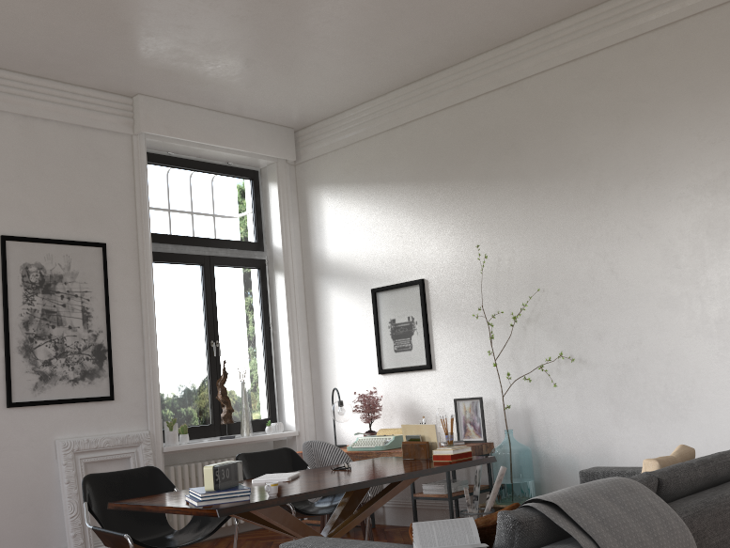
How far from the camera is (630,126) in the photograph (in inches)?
244

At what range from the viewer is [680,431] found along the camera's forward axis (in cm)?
583

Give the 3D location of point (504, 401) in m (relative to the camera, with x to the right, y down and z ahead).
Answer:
(1.15, 1.05, 6.85)

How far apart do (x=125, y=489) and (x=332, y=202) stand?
3.96 meters

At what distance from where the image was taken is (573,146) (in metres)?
6.53

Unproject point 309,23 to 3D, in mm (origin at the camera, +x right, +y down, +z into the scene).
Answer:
(-416, -1868, 6293)

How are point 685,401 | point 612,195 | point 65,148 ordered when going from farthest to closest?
point 65,148 > point 612,195 > point 685,401

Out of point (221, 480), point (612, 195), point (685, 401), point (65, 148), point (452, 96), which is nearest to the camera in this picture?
point (221, 480)

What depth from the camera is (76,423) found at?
6.58m

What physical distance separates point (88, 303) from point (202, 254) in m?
1.49

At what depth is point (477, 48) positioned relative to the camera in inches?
277

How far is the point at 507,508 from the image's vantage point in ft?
10.4

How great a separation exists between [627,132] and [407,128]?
7.13 ft

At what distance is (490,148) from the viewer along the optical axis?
706cm

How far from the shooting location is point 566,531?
287cm

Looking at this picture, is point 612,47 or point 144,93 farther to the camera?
point 144,93

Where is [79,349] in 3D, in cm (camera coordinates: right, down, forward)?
(-231, 61, 669)

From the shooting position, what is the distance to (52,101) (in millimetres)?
6852

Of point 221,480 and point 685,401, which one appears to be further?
point 685,401

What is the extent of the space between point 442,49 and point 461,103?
53 cm

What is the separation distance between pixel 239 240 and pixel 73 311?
215 centimetres

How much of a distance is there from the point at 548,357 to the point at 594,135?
68.1 inches

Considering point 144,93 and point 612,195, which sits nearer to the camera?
point 612,195
